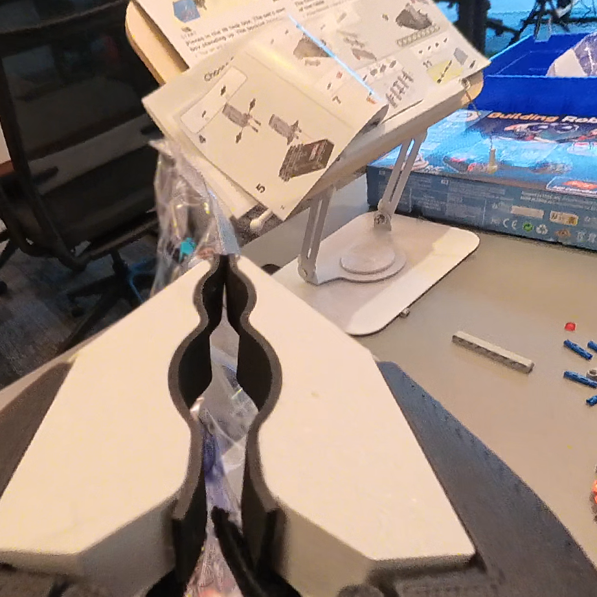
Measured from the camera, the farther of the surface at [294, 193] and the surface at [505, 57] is the surface at [505, 57].
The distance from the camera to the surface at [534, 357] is 483 millimetres.
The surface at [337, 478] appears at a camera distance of 74 millimetres.
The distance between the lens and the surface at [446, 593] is 62 millimetres.
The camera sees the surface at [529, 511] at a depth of 73 millimetres.
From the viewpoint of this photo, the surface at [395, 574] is 63 millimetres away.
